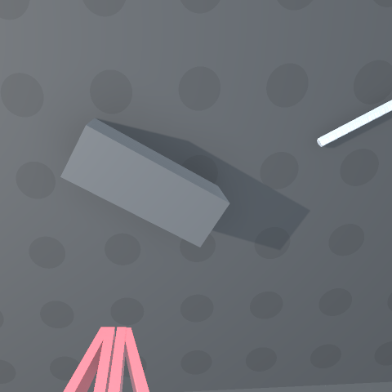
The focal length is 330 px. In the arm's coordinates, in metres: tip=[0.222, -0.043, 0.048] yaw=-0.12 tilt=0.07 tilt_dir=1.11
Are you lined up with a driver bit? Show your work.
Driver bit: pixel (367, 117)
Where the gripper would land: (130, 202)
Gap right in the picture ≈ 0.159 m
Gap up in the picture ≈ 0.051 m
Picture right, in the arm's axes = (cos(yaw), sin(yaw)) = (cos(-0.12), sin(-0.12)) = (0.993, -0.120)
Picture up, in the arm's axes = (-sin(yaw), cos(yaw)) = (0.120, 0.993)
Move = gap right × picture right + gap up × picture up = 0.159 × (0.993, -0.120) + 0.051 × (0.120, 0.993) = (0.164, 0.032) m
Goal = tip + move = (0.222, -0.043) + (0.164, 0.032) = (0.386, -0.011) m
Length of the move = √(0.164² + 0.032²) = 0.167 m
Lined up (within 0.02 m)? 0.167 ≥ 0.02, so no
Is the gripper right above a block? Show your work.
Block: pixel (145, 183)
Where the gripper would land: (130, 202)
Gap right in the picture ≈ 0.009 m
Gap up in the picture ≈ 0.012 m
Picture right, in the arm's axes = (cos(yaw), sin(yaw)) = (cos(-0.12), sin(-0.12)) = (0.993, -0.120)
Picture up, in the arm's axes = (-sin(yaw), cos(yaw)) = (0.120, 0.993)
Move = gap right × picture right + gap up × picture up = 0.009 × (0.993, -0.120) + 0.012 × (0.120, 0.993) = (0.010, 0.011) m
Goal = tip + move = (0.222, -0.043) + (0.010, 0.011) = (0.232, -0.032) m
Length of the move = √(0.010² + 0.011²) = 0.015 m
Lined up (within 0.02 m)? 0.015 < 0.02, so yes
